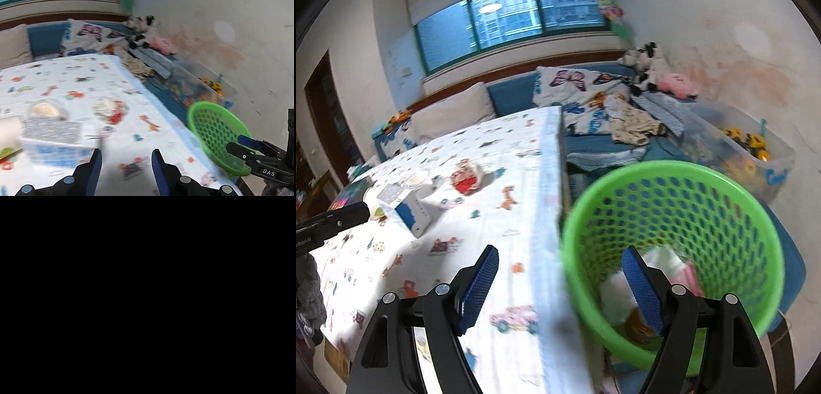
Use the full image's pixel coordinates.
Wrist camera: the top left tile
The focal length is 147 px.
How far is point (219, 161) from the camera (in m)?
0.26
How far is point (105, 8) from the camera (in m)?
1.60
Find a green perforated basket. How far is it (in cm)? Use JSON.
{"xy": [216, 134], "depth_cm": 47.1}
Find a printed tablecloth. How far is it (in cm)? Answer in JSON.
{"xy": [55, 87], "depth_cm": 35.0}
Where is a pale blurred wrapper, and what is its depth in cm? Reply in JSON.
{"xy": [44, 110], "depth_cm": 25.0}
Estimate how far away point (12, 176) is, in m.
0.16
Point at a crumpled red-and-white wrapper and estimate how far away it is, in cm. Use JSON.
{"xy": [111, 110], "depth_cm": 26.0}
